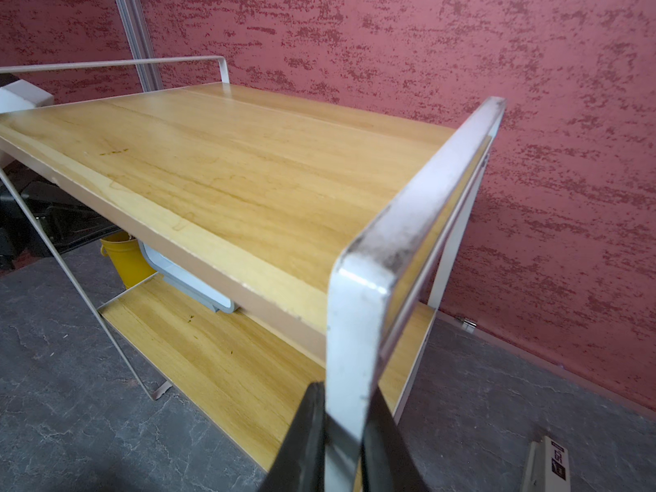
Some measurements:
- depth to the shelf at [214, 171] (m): 0.140
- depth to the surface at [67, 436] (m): 0.350
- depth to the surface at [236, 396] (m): 0.232
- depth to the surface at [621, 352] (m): 0.387
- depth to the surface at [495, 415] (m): 0.372
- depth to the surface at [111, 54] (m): 0.611
